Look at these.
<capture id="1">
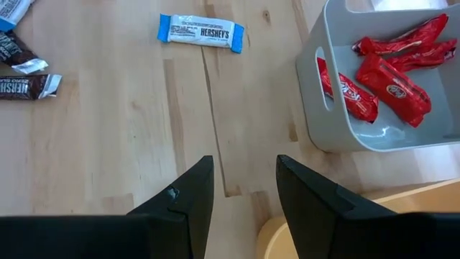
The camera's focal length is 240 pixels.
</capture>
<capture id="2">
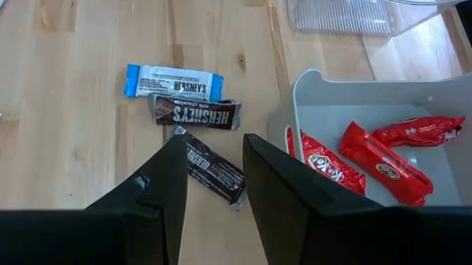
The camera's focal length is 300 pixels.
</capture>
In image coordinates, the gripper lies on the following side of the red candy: left.
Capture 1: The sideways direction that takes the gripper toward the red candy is right.
